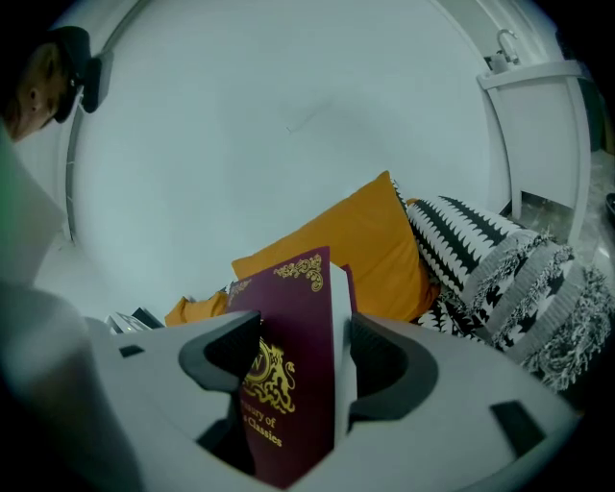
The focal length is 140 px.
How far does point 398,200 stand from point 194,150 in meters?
0.705

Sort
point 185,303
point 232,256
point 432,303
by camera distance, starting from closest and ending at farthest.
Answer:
point 432,303 → point 232,256 → point 185,303

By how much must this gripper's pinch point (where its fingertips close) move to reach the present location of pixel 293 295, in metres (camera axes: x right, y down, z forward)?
(-0.002, -0.013, 0.002)

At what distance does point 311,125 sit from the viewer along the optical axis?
38.4 centimetres

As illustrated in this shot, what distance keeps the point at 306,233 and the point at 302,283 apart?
11.04 inches

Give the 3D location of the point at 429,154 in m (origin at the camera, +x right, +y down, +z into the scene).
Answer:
(0.451, -0.328, 0.384)

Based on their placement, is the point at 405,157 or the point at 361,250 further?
the point at 405,157

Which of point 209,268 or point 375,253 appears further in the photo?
point 209,268

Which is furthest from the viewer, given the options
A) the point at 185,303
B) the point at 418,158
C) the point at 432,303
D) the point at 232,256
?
the point at 185,303

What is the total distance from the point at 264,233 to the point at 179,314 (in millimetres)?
823

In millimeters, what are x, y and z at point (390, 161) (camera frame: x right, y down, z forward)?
(289, -279, 414)

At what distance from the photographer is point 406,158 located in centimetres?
40.1

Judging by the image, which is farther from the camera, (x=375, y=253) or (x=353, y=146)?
(x=353, y=146)

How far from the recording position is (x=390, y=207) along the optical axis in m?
0.309

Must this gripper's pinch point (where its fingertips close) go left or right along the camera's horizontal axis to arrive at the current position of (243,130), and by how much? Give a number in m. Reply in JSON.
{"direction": "left", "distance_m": 0.202}

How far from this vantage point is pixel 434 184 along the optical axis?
16.76 inches

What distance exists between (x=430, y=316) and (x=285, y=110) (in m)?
0.721

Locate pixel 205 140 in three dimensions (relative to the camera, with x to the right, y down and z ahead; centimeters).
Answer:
(-37.0, -38.1, 40.4)

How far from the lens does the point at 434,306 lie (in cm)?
28.0

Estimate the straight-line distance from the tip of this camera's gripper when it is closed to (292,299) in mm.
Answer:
11

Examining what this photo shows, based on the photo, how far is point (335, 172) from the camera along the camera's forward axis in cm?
44.4

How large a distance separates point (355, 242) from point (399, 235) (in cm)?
10.7

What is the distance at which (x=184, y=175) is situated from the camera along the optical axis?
0.458 m

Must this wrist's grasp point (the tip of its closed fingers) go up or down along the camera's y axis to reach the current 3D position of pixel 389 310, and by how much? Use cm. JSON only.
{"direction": "down", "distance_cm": 11.1}

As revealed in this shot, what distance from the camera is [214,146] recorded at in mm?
415

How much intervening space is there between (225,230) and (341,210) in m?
0.468

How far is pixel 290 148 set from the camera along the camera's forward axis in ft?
1.374
